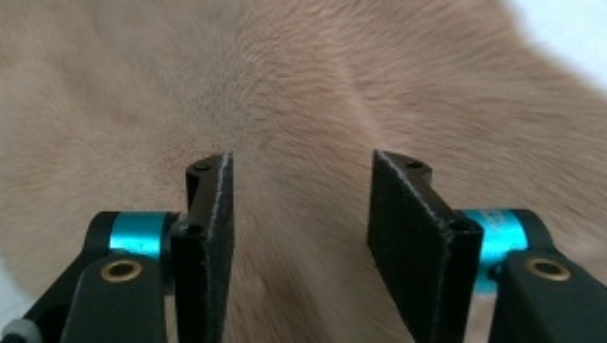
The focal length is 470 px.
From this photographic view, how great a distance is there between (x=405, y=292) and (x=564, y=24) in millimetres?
244

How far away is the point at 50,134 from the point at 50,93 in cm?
2.6

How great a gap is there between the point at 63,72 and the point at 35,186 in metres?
0.068

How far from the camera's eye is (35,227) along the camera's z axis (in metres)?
0.190

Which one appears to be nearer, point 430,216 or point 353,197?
point 430,216

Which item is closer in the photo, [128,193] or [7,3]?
[128,193]

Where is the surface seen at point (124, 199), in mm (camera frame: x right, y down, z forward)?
(-77, 12, 195)

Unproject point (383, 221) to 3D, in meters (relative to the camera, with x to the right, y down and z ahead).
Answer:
(0.020, 0.013, 0.122)

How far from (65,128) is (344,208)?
0.447 ft

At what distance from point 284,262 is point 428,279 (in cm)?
10.4

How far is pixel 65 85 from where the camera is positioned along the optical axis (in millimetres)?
228

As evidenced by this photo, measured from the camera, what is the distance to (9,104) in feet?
0.723

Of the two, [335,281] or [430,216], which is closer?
[430,216]

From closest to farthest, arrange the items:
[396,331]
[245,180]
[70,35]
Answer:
1. [396,331]
2. [245,180]
3. [70,35]

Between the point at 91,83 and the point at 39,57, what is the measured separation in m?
0.039

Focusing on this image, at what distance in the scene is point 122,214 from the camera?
0.269 ft

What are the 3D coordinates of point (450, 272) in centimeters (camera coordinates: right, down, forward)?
(2.4, 1.7, 8.0)

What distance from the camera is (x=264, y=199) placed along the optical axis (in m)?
0.195

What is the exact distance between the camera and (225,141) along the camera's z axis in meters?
0.209

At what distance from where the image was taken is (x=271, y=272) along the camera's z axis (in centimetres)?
18.2

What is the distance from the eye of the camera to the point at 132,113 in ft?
0.719

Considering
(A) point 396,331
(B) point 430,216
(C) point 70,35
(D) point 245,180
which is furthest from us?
(C) point 70,35

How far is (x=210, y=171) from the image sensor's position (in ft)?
0.339
